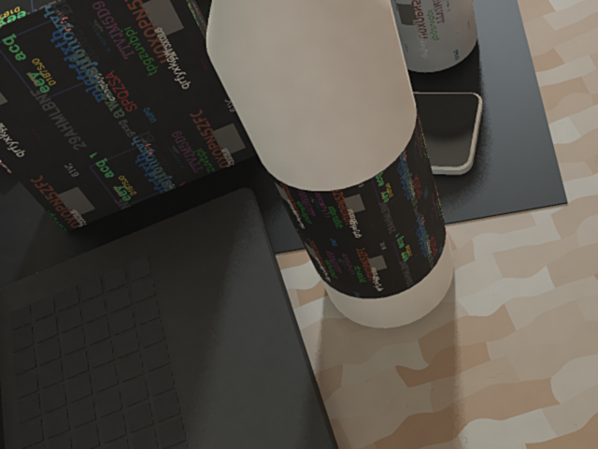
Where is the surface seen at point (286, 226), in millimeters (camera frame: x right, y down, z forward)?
(-9, 2, 628)

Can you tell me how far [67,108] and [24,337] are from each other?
0.168 m

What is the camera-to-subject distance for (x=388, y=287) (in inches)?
20.40

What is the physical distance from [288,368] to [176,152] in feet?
0.640

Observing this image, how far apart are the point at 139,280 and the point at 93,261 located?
0.046 metres

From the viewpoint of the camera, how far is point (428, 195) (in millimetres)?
486

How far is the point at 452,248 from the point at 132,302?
228mm

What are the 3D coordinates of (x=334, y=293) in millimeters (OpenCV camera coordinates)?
(22, 44, 548)

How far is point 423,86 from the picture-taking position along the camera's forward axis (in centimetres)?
66.6

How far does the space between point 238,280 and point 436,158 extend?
0.541ft

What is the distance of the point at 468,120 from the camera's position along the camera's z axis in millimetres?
626

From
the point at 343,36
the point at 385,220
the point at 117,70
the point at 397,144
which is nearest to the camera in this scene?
the point at 343,36

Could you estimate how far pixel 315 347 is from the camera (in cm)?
56.8

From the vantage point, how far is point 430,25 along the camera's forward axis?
24.60 inches

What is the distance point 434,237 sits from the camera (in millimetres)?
514

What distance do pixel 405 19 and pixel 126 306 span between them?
0.942ft

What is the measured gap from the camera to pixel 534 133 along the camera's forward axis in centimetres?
61.3

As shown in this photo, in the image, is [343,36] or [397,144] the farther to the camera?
[397,144]

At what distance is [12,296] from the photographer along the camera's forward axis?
64.6 cm

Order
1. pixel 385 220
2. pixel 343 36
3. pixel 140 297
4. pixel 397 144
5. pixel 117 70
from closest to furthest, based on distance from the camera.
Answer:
pixel 343 36 → pixel 397 144 → pixel 385 220 → pixel 117 70 → pixel 140 297

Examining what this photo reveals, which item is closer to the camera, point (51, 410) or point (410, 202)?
point (410, 202)

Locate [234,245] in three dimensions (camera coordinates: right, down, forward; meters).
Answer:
(-0.046, 0.015, 0.616)

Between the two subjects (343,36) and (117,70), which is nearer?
(343,36)
